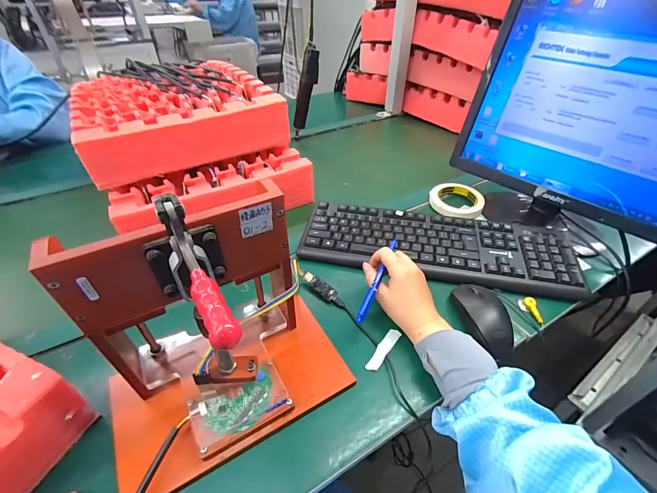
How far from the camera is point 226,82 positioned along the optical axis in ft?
2.356

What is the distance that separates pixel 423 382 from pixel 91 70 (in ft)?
8.820

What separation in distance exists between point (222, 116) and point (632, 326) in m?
0.938

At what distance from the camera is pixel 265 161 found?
25.28 inches

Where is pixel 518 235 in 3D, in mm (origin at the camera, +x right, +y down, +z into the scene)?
(323, -18, 551)

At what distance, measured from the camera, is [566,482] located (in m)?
0.262

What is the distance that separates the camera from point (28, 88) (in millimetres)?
953

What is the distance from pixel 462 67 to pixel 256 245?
2.855 feet

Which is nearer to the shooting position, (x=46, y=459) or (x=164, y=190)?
(x=46, y=459)

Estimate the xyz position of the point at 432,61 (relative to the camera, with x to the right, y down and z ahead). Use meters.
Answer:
(0.305, -0.541, 0.948)

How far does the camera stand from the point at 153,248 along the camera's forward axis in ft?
0.828

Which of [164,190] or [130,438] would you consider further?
[164,190]

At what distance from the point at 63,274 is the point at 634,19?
721mm

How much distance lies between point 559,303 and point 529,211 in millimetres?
210

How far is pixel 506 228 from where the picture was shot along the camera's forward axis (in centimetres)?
56.3

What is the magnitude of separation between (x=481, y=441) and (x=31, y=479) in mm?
422

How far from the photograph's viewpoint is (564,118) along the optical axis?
52.2 centimetres

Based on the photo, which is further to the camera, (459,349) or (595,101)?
(595,101)

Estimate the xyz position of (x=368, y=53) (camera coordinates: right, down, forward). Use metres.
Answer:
(0.137, -0.661, 1.107)

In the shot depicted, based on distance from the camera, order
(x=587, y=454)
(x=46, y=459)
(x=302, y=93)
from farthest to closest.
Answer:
1. (x=302, y=93)
2. (x=46, y=459)
3. (x=587, y=454)

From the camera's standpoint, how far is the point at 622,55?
0.459 m

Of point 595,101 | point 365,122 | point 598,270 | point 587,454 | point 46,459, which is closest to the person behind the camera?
point 587,454

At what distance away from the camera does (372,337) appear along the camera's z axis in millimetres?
432
